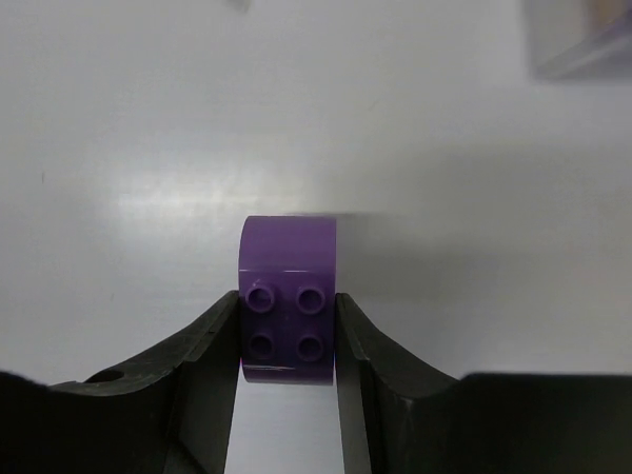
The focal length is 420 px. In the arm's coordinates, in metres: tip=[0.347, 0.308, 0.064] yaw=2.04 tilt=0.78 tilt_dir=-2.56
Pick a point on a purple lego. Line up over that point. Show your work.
Purple lego: at (289, 252)
Spot straight below the gripper: (288, 302)
Error right in the picture ≈ 0.003 m
Error up in the picture ≈ 0.020 m
Picture right, in the arm's axes = (cos(yaw), sin(yaw)) = (cos(2.04), sin(2.04)) = (-0.452, 0.892)
Picture up, in the arm's axes = (-sin(yaw), cos(yaw)) = (-0.892, -0.452)
Move = error right × picture right + error up × picture up = 0.003 × (-0.452, 0.892) + 0.020 × (-0.892, -0.452) = (-0.019, -0.006) m
Target = tip + move = (0.347, 0.308) + (-0.019, -0.006) = (0.328, 0.302) m
Distance to move = √((-0.019)² + (-0.006)²) = 0.01992 m
Already lined up (within 0.02 m)? 0.01992 < 0.02, so yes
